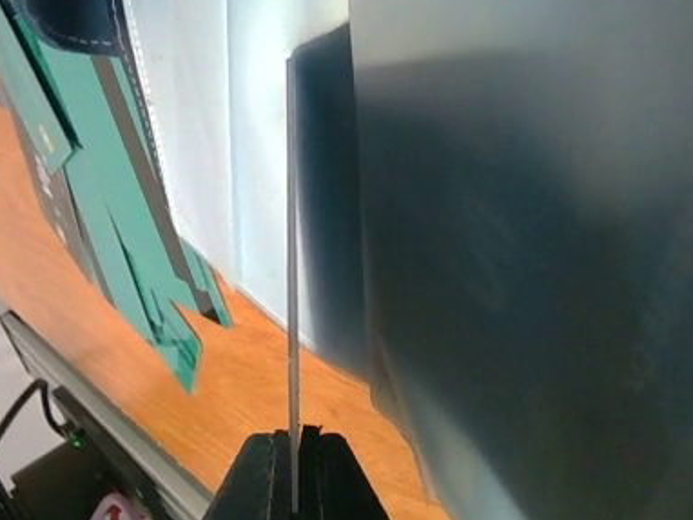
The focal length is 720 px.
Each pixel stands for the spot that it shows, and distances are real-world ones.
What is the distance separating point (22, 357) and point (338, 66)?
769mm

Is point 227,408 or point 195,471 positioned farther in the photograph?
point 195,471

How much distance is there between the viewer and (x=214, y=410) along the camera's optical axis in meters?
0.259

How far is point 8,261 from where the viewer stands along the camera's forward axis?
0.507 metres

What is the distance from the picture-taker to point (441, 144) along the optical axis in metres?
0.082

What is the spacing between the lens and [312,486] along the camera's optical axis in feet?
0.265

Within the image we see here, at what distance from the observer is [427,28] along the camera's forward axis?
0.075 metres

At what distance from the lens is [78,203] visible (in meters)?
0.263

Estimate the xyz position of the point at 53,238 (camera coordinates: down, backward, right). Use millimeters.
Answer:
(-11, -341, -144)

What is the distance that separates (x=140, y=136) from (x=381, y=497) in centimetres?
10.9

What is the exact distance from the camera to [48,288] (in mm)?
422

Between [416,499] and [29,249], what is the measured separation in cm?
32.4

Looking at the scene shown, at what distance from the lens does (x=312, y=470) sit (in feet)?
0.276

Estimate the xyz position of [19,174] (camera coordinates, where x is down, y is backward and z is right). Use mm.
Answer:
(-41, -332, -159)

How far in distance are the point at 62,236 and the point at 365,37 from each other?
266 millimetres

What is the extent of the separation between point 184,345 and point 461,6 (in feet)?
0.650

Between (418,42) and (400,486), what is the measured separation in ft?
0.385

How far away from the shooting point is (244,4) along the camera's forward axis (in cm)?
9.3

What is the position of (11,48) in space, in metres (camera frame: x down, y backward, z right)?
(-0.071, -0.226, -0.112)
